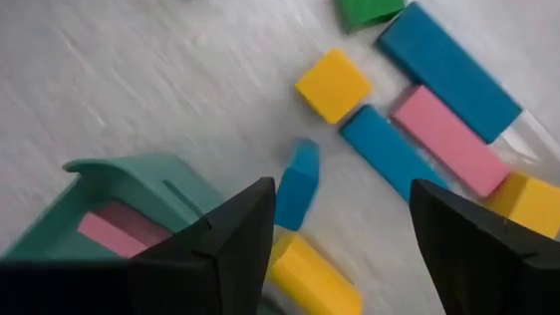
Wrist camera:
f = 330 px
If a caption for this image read 'the yellow cube block @ (334, 86) is on the right, the long blue bar block @ (447, 70) is on the left', would the caption contain an error?
Answer: yes
To pan the camera from the pink bar block @ (450, 140) toward the yellow cube block @ (334, 86), which way should it not turn, left or right?
Answer: right
If the robot was trying to centre the pink bar block @ (450, 140), did its aim overshoot to the right?
Answer: no
If this photo were flipped top-to-bottom, on which side would the long blue bar block @ (447, 70) appear, left or right?
Answer: right
